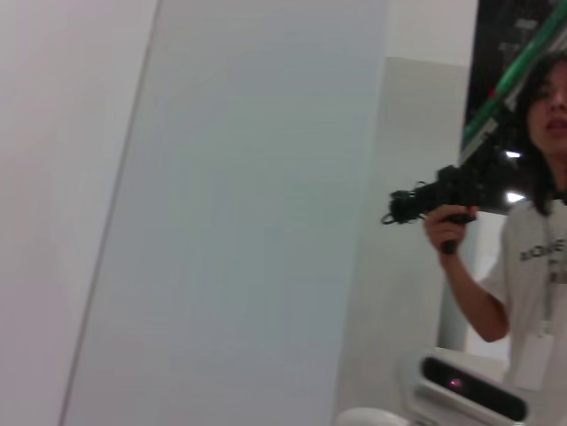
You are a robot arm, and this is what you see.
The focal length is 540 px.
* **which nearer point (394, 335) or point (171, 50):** Point (171, 50)
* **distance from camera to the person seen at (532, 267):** 113.5cm
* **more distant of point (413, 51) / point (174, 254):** Point (413, 51)
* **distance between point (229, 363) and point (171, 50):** 49.7cm
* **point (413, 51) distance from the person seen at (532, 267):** 110.1cm
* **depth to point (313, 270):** 80.0cm
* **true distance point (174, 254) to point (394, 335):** 118.2cm
